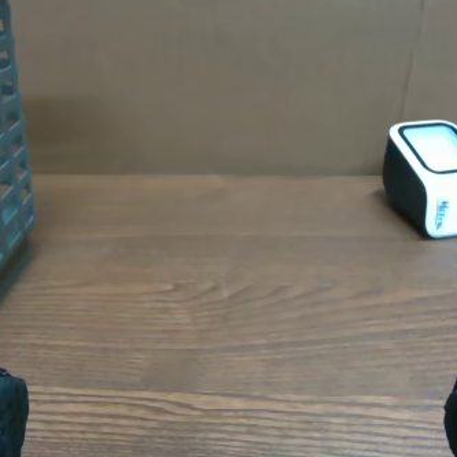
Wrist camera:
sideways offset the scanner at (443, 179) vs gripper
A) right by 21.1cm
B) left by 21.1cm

A

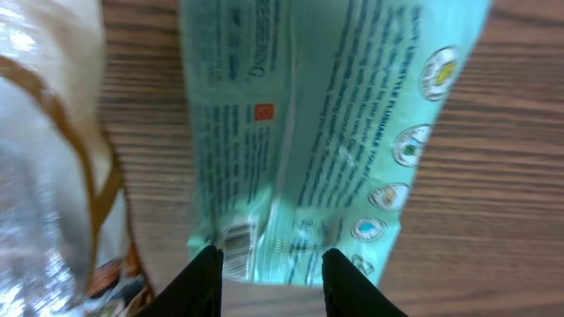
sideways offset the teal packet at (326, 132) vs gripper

right by 1.7cm

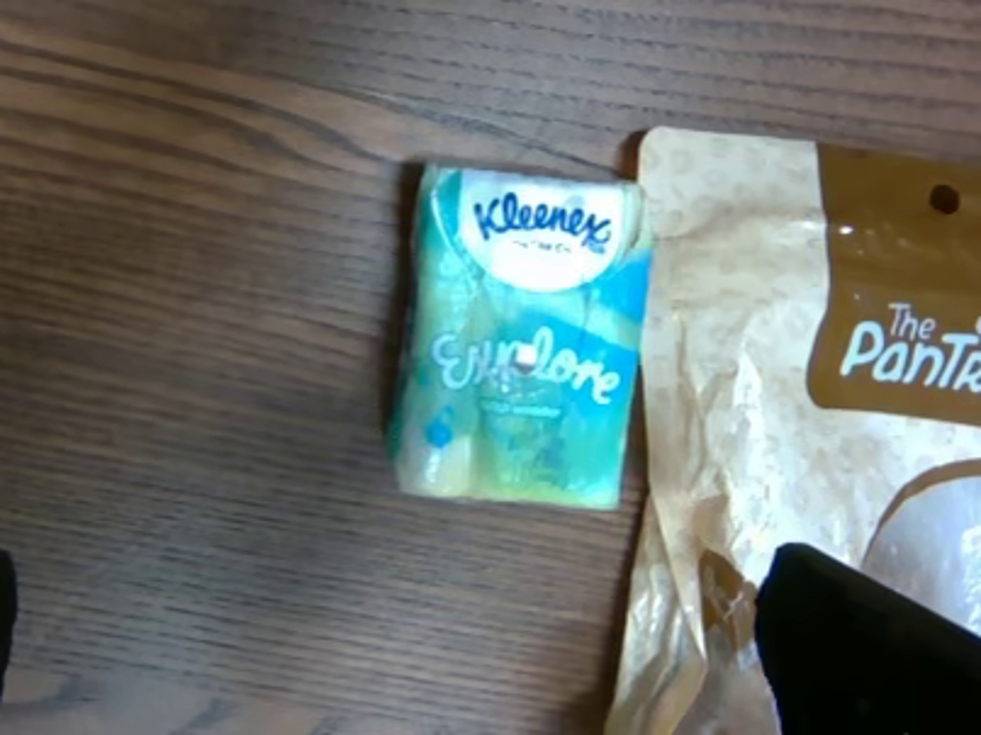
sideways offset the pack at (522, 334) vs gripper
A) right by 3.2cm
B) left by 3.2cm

A

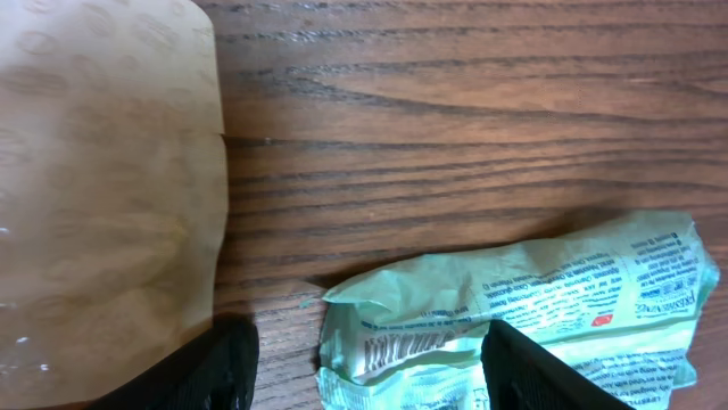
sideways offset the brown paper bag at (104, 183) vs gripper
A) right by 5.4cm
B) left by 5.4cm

B

